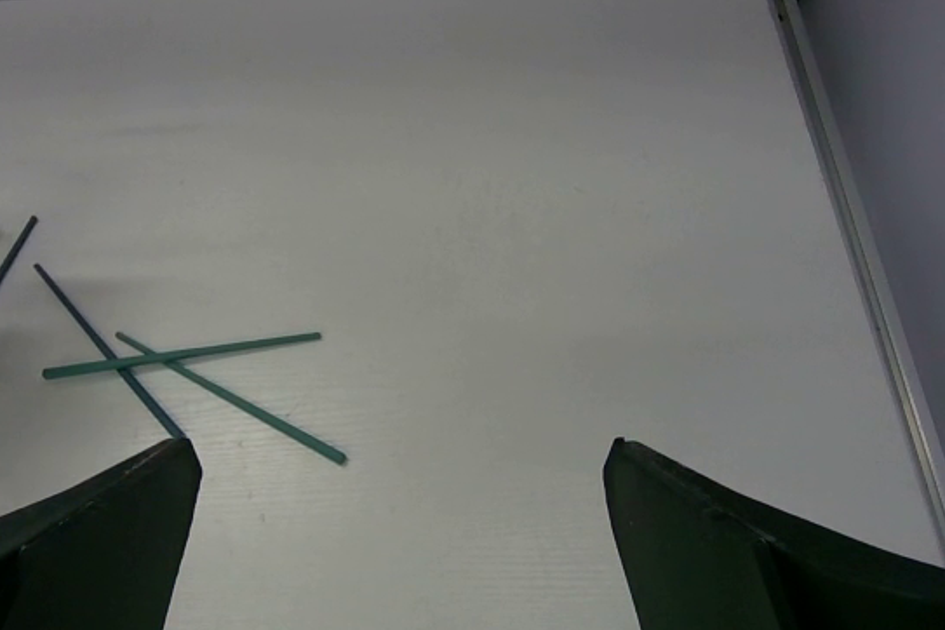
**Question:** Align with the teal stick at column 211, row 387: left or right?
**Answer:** left

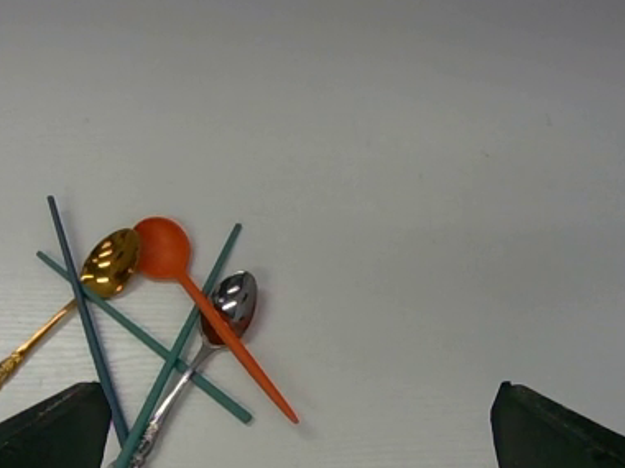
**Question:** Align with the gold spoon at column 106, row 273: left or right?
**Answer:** left

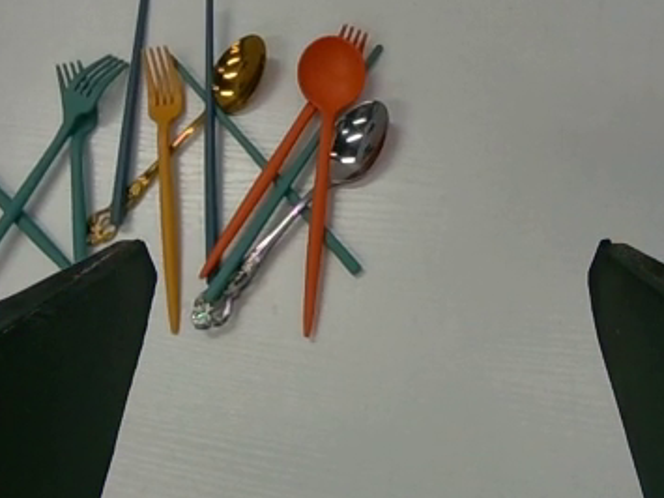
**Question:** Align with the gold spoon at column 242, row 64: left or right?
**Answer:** left

